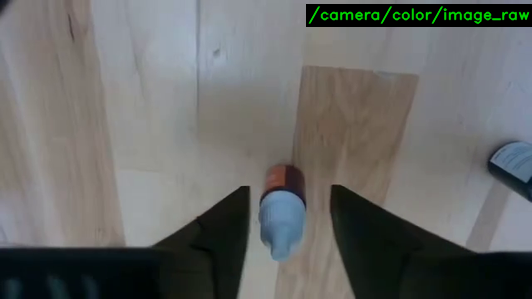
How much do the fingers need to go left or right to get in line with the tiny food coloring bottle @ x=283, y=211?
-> 0.5 centimetres left.
